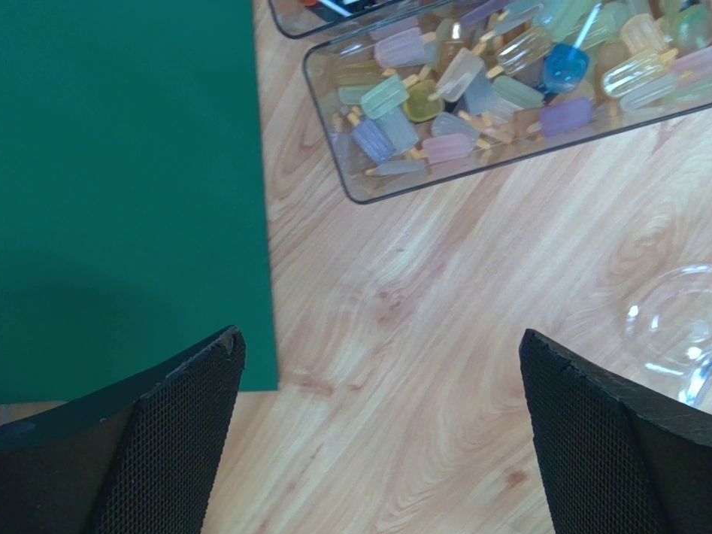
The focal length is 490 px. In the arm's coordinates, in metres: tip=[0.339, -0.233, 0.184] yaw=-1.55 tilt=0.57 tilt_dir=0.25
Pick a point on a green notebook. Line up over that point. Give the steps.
Green notebook: pixel (83, 250)
Spot straight below the gripper: (421, 220)
Gap right in the image ≈ -0.224 m
Gap up in the image ≈ -0.024 m
Image right, in the arm's axes = (cos(yaw), sin(yaw)) = (cos(-1.55), sin(-1.55)) = (0.021, -1.000)
Image up, in the arm's axes = (-sin(yaw), cos(yaw)) = (1.000, 0.021)
Move = gap right × image right + gap up × image up = -0.224 × (0.021, -1.000) + (-0.024) × (1.000, 0.021) = (-0.029, 0.223) m
Target = tip + move = (0.339, -0.233) + (-0.029, 0.223) = (0.310, -0.010) m
Length of the move = √((-0.029)² + 0.223²) = 0.225 m
Lined up already (within 0.02 m)? 0.225 ≥ 0.02, so no
